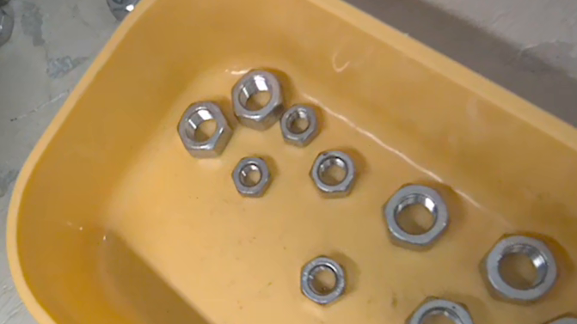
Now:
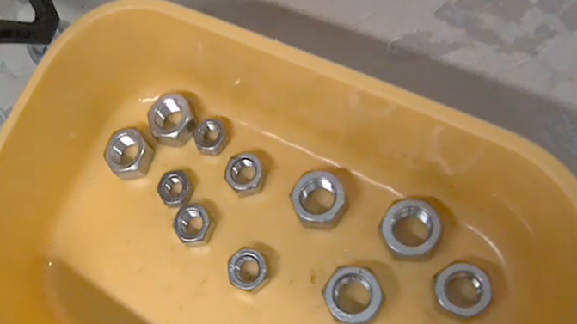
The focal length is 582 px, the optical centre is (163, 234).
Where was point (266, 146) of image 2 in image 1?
[361, 146]
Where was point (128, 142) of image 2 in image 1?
[206, 116]
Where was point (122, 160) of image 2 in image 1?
[196, 135]
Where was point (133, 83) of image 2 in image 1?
[221, 52]
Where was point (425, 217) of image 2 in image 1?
[539, 259]
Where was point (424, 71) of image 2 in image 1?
[558, 89]
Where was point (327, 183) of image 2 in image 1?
[429, 201]
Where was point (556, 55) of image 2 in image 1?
out of view
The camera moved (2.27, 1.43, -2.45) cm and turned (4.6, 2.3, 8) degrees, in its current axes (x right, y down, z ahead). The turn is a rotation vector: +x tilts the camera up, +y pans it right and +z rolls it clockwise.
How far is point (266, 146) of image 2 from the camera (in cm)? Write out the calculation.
Same point in image 1: (361, 146)
Lens distortion: small, but non-square pixels can throw off triangulation
Depth by eye ~ 30.1 cm
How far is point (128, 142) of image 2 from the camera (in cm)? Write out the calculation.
Same point in image 1: (206, 116)
Lens distortion: small, but non-square pixels can throw off triangulation
Depth by eye ~ 32.7 cm
